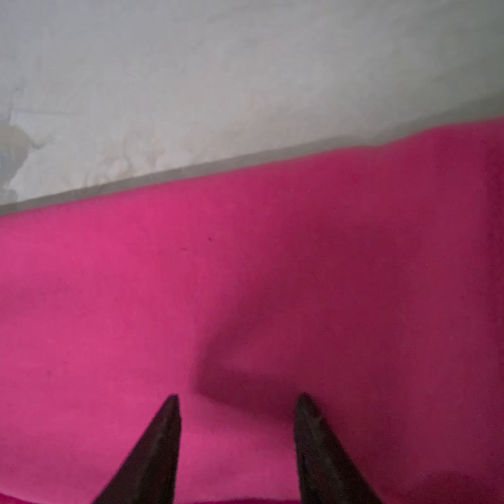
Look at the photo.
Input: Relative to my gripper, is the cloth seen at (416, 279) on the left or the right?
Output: From what I can see, right.
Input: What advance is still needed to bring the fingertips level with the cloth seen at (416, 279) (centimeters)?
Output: 1.0 cm from the fingertips.
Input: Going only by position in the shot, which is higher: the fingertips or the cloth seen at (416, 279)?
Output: In the shot, the cloth seen at (416, 279) appears higher than the fingertips.
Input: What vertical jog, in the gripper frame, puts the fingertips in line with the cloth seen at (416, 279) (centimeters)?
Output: It's 4.2 cm up in the gripper's frame.
